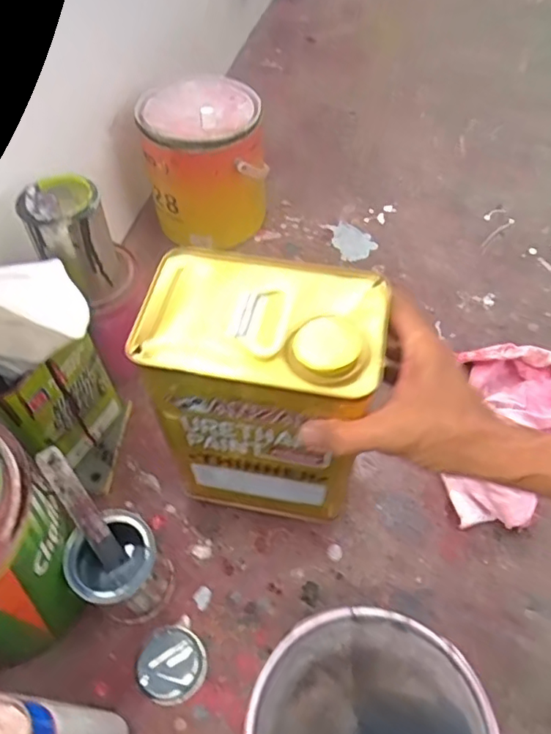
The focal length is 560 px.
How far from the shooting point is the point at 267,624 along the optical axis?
0.540 meters

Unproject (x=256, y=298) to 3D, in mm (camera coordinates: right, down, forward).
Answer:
(-13, -49, 403)

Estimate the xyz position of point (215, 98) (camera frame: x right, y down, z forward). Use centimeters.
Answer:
(-7.9, -35.6, 74.6)

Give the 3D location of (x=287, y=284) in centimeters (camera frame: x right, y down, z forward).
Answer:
(0.9, -6.0, 41.2)

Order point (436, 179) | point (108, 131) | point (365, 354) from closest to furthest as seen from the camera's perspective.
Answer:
1. point (365, 354)
2. point (108, 131)
3. point (436, 179)

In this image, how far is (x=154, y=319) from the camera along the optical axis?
1.294 feet

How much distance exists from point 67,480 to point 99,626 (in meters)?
0.169

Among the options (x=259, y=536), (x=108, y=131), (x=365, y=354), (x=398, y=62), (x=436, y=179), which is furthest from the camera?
(x=398, y=62)

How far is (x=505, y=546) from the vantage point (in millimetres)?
574

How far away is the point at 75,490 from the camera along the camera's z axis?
47.1 centimetres

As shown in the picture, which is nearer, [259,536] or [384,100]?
[259,536]

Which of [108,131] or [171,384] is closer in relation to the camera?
[171,384]

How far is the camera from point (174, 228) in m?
0.809

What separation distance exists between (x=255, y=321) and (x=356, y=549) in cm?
30.5

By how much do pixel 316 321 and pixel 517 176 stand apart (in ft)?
2.248

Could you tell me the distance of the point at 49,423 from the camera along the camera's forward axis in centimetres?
53.7

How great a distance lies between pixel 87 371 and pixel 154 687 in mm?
299

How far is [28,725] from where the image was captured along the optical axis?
0.930 feet

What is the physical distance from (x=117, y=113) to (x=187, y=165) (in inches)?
5.90

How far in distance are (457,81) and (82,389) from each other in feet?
3.422

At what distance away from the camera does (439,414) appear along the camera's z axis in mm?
376

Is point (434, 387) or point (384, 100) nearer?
point (434, 387)

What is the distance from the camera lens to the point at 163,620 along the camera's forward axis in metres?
0.540
